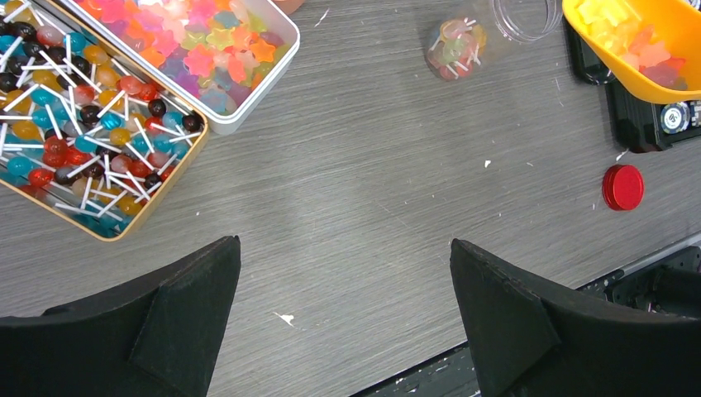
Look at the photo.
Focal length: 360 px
[request] Estimate, in the real 3D scene, the distance from the spot at (345, 323) to the spot at (541, 346). I need it in cm. A rough figure will do. Digits only.
[reply] 30
[request] Can you tell if the spot at (386, 137) is closer to the camera than the spot at (184, 353)? (Y/N)
[reply] N
[request] Depth to the spot at (307, 296), please. I need it in cm. A rough figure will do. Digits only.
[reply] 35
[request] Checking: how far is the spot at (379, 79) from my camera right now in cm? A rough figure will do. Digits only.
[reply] 37
[request] In the actual world, the spot at (383, 231) is how far from the spot at (184, 353) in cm? A rough figure will do. Digits only.
[reply] 29
[request] So how far is the spot at (386, 137) from the spot at (307, 296) in cm? A rough figure will do. Digits only.
[reply] 18
